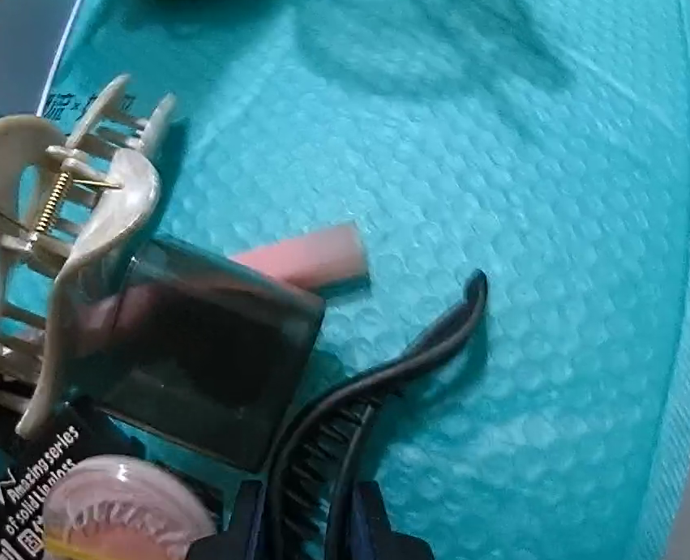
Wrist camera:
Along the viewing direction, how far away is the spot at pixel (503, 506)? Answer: It's roughly 114 millimeters from the lens.
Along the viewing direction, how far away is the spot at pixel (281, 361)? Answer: It's roughly 106 millimeters from the lens.
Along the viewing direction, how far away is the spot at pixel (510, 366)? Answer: It's roughly 128 millimeters from the lens.
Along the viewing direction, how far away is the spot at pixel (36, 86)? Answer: It's roughly 196 millimeters from the lens.
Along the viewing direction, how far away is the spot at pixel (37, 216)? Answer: It's roughly 108 millimeters from the lens.
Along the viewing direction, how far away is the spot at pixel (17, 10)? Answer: It's roughly 178 millimeters from the lens.
